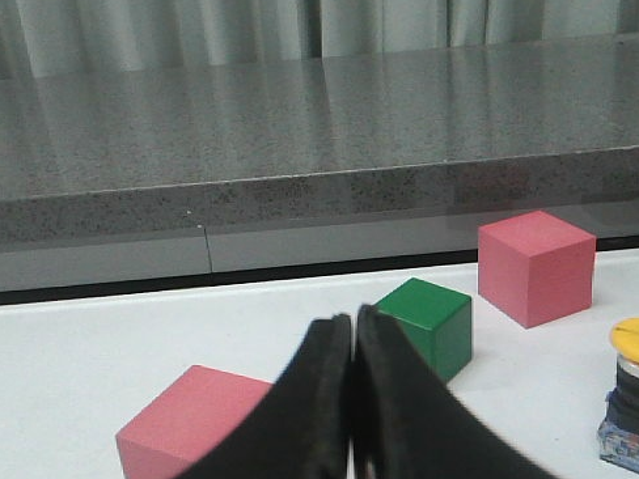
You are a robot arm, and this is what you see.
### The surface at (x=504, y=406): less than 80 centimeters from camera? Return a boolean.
True

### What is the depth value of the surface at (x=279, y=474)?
About 6.6 centimeters

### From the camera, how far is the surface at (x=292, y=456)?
About 7.0 centimeters

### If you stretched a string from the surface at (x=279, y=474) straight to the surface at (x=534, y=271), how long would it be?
About 39.9 centimeters

